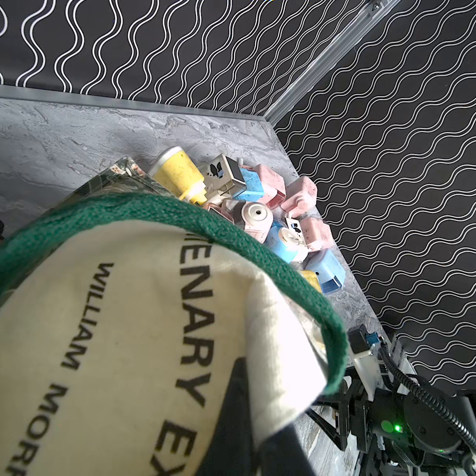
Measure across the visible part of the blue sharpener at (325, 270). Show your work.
Physical span ≈ 9.5 cm
Edge pixels: (313, 254), (340, 288)
Apparent span = sqrt((340 - 313)^2 + (288 - 254)^2) = 43 px
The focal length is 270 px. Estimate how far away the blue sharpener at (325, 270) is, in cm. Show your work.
Depth = focal length * physical span / apparent span = 270 * 9.5 / 43 = 59.7 cm
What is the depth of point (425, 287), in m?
0.727
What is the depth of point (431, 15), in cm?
61.1
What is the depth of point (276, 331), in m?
0.082
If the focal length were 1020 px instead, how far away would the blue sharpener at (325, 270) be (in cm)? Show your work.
Depth = focal length * physical span / apparent span = 1020 * 9.5 / 43 = 225.3 cm
